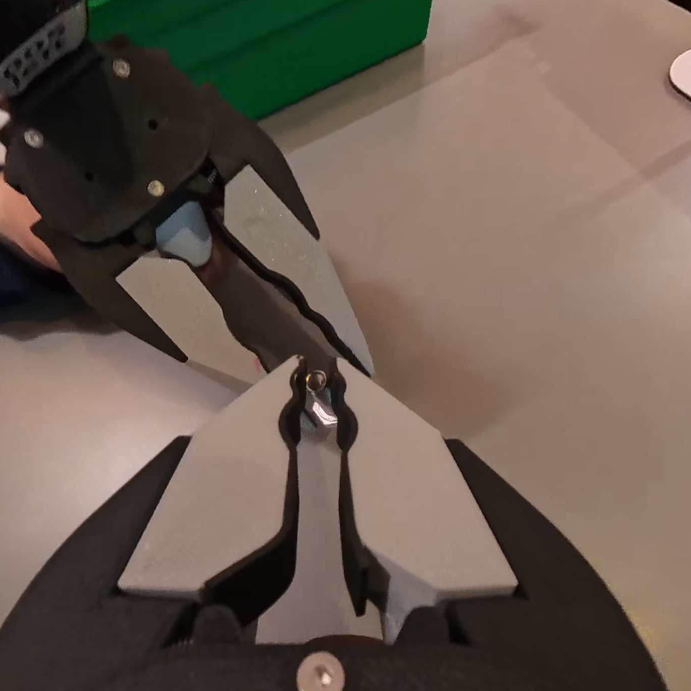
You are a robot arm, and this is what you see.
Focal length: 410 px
Seen from the camera, of pixel (368,40) and pixel (326,368) the further one is pixel (368,40).
Between pixel (542,644) and pixel (358,300), the one lying at greater depth is pixel (358,300).
From the camera's viewpoint, the farther of pixel (60,396) and pixel (249,571) is pixel (60,396).
In camera coordinates, pixel (475,339) has a depth of 0.227 meters.
Pixel (368,40) and pixel (542,644) sit about 0.403 meters from each other.
Pixel (249,571) lies at a distance from pixel (326,368) of about 0.168 meters.
Taking depth into account, pixel (60,396) and pixel (358,300) are 0.191 meters apart.
